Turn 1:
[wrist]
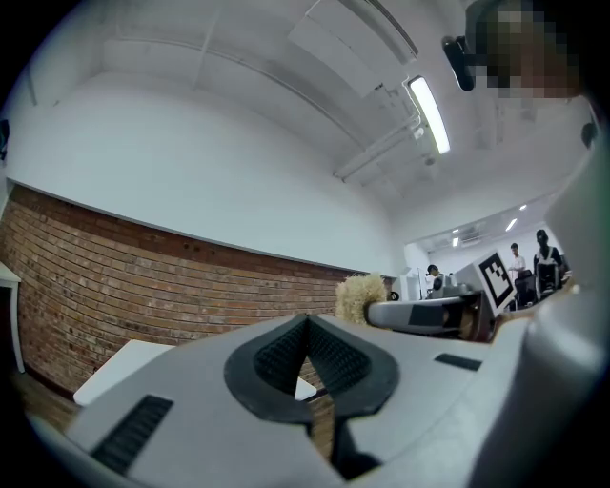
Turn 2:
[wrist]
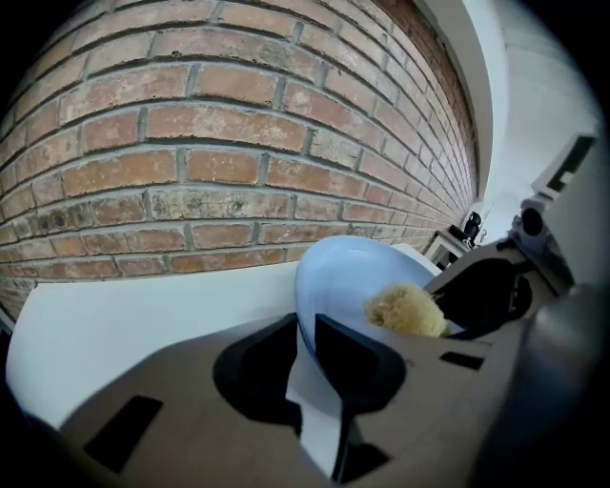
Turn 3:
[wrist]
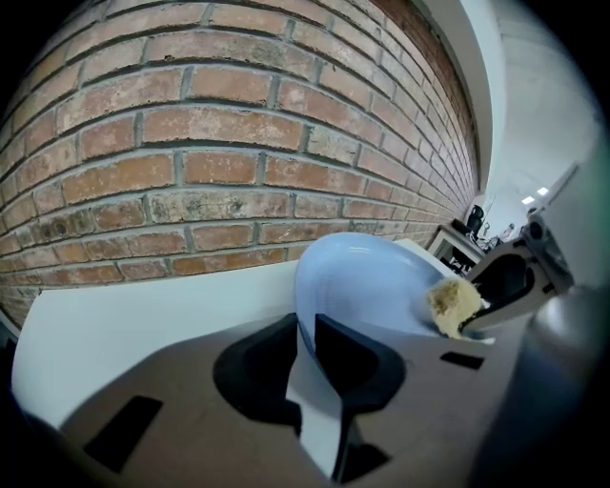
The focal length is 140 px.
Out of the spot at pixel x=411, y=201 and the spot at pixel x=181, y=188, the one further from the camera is the spot at pixel x=411, y=201.
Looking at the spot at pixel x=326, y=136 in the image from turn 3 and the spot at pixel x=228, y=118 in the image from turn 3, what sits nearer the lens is the spot at pixel x=228, y=118 in the image from turn 3.
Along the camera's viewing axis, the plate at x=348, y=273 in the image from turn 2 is 0.18 metres out.
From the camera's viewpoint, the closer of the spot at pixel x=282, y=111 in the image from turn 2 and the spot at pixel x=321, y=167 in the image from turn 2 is the spot at pixel x=282, y=111 in the image from turn 2.
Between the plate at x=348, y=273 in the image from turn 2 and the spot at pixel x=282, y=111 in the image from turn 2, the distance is 0.25 metres.
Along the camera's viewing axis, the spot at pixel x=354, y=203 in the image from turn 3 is 0.34 metres out.
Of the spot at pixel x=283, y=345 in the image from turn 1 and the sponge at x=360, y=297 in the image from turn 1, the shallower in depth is the spot at pixel x=283, y=345 in the image from turn 1.
